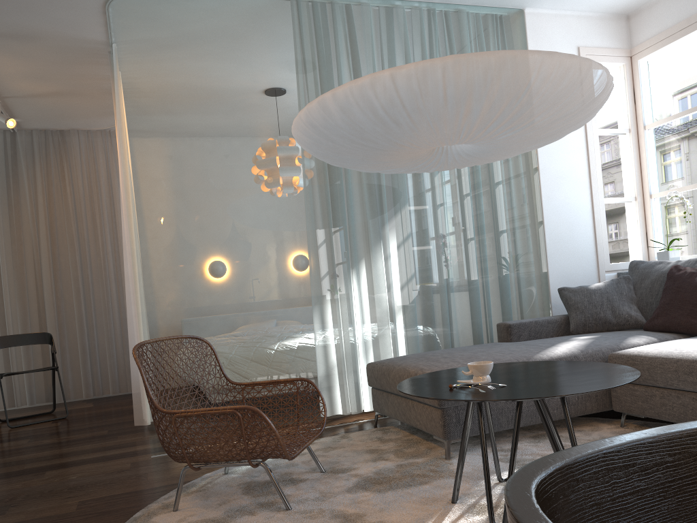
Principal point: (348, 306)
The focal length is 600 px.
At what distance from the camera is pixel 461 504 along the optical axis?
2238 millimetres

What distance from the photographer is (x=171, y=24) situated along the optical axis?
11.8 ft

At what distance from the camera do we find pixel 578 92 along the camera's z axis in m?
2.37

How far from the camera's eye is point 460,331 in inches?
165

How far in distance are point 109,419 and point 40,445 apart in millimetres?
799

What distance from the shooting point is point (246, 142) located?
372cm

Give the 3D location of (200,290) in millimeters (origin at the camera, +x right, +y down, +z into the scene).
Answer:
(-890, -98, 3618)

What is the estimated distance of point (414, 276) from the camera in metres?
4.08

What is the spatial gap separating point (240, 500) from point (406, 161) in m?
1.73

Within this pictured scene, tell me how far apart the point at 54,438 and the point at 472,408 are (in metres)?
3.39

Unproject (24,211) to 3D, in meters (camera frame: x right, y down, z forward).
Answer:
(-3.22, -0.95, 5.97)

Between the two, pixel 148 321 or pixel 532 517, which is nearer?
pixel 532 517

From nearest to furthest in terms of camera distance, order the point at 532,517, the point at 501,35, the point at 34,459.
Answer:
the point at 532,517, the point at 34,459, the point at 501,35

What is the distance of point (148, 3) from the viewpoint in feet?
11.6

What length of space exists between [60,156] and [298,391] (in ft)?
14.9

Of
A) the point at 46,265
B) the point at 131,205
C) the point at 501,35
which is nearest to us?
the point at 131,205

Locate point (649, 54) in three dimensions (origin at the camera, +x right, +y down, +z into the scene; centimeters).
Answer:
(227, -190, 453)

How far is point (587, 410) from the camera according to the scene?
312 centimetres

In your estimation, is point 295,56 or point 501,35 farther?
point 501,35

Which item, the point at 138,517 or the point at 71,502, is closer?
the point at 138,517

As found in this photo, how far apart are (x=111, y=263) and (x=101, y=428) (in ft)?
7.18

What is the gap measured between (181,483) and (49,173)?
4.70 meters

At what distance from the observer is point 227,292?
144 inches
